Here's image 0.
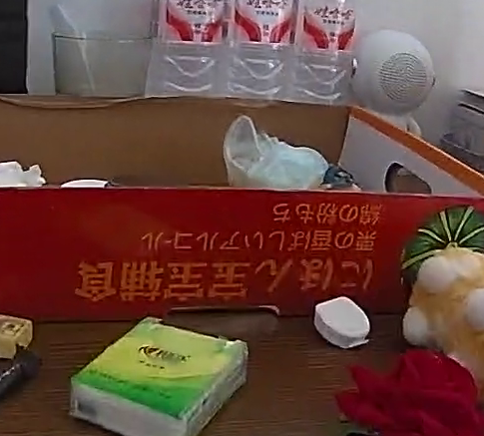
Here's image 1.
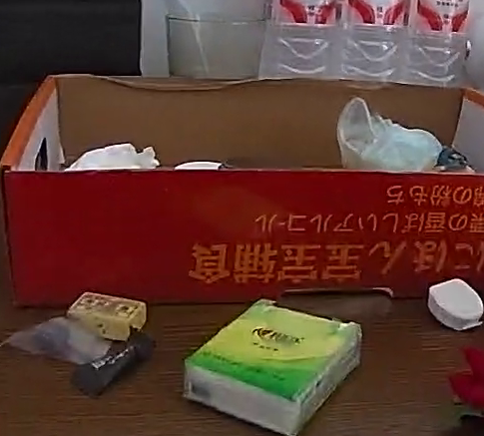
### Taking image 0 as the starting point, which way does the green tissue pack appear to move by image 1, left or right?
Right.

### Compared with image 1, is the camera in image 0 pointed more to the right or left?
Right.

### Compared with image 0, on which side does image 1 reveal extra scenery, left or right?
Left.

